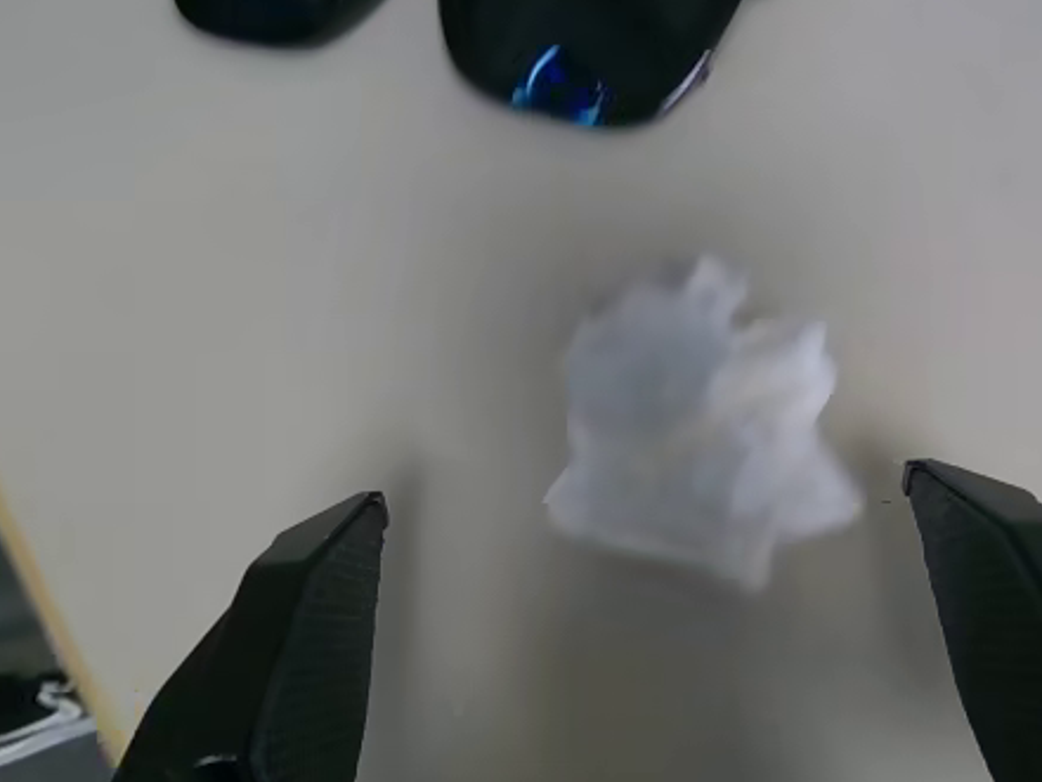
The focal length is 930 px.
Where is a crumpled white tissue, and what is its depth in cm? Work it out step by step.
Pixel: (698, 421)
Endpoints: (566, 374), (831, 453)
Size in pixels = sqrt((831 - 566)^2 + (453 - 374)^2) = 277 px
Real size: about 4.8 cm
Distance = focal length * real size / size in pixels = 930 * 4.8 / 277 = 16.1 cm
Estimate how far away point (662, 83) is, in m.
0.182
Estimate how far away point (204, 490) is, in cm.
17.1
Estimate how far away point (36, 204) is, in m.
0.203
